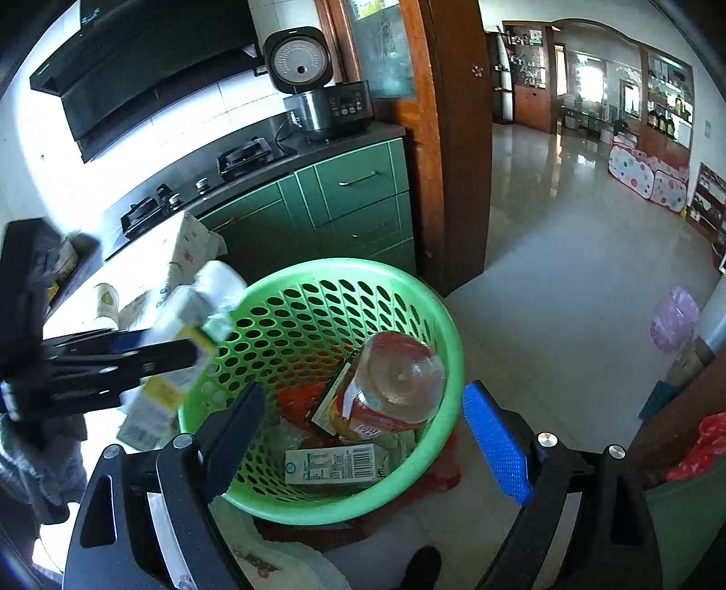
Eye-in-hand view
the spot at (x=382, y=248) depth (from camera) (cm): 107.3
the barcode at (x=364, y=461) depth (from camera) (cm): 25.1
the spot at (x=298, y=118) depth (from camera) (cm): 76.7
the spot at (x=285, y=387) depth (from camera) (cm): 38.4
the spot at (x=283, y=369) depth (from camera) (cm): 37.7
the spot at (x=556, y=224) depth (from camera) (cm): 149.8
